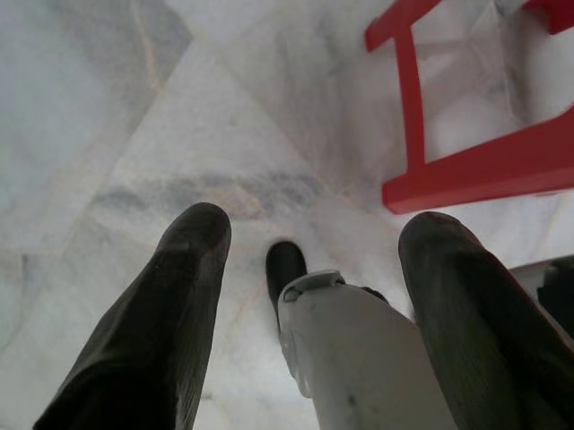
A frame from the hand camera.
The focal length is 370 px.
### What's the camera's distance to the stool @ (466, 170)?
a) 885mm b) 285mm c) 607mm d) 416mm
d

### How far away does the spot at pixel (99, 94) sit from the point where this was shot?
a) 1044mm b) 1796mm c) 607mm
c

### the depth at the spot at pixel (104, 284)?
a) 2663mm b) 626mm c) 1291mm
b

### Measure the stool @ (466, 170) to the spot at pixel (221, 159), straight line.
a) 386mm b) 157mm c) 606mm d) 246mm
a

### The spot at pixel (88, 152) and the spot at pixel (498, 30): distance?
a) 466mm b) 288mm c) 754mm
c

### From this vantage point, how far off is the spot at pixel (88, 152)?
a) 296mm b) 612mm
b

